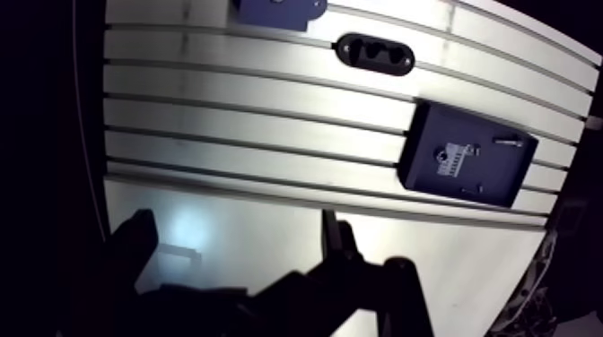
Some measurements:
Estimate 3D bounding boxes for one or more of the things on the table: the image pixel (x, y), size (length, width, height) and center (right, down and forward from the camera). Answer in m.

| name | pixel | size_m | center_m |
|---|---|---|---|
| black oval holder | [382, 56] | [0.103, 0.044, 0.041] | [0.094, -0.143, 0.406] |
| black oval holder | [455, 152] | [0.229, 0.134, 0.030] | [0.257, -0.014, 0.469] |

